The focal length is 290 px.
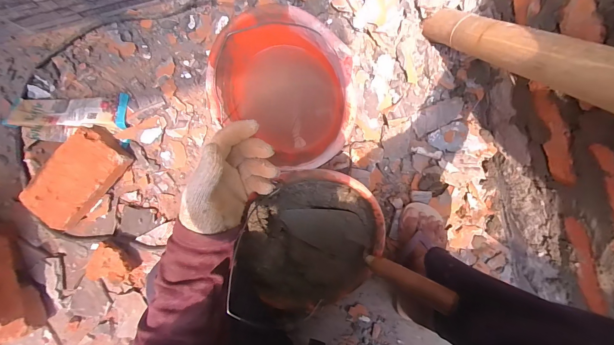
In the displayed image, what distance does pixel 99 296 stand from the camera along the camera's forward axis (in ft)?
2.052

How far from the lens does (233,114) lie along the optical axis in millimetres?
501

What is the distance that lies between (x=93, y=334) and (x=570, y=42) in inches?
38.41

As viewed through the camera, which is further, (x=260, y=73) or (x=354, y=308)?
(x=354, y=308)

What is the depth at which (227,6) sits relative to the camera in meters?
0.595

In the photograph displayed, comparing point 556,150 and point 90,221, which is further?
point 90,221

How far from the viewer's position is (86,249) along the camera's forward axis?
0.604 meters

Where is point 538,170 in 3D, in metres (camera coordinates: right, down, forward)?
(0.420, -0.003, 0.521)

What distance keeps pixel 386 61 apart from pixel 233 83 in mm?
308

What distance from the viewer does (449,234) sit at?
0.618 metres

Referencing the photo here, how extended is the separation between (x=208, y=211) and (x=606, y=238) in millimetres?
570

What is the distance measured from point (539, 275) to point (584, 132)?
29.9 cm

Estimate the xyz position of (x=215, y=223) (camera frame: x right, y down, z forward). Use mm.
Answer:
(-98, 55, 308)

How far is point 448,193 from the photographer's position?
603 mm

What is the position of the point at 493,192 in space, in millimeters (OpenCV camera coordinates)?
(397, 42, 612)

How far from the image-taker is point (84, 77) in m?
0.625

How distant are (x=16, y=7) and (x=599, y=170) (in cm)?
103.2

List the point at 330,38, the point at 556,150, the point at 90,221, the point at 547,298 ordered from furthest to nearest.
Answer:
the point at 90,221 > the point at 547,298 > the point at 556,150 > the point at 330,38

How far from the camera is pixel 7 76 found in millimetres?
637

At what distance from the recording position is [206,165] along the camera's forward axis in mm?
276

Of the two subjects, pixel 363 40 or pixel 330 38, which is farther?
pixel 363 40

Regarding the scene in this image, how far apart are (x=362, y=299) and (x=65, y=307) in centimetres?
64.3

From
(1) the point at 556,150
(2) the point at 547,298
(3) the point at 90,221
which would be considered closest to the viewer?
(1) the point at 556,150
